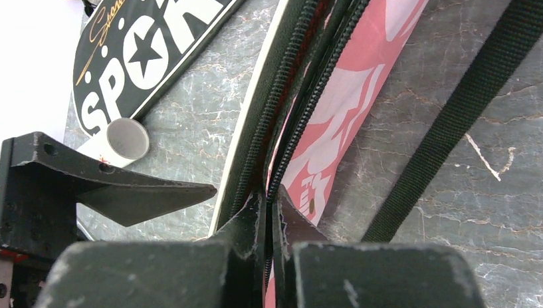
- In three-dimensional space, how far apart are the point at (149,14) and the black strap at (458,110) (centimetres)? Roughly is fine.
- It comes to 41 centimetres.
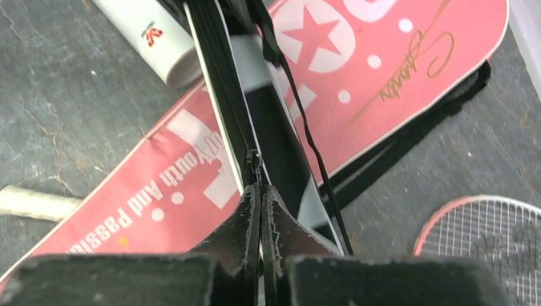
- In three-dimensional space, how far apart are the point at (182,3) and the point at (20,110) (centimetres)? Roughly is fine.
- It comes to 32 centimetres.
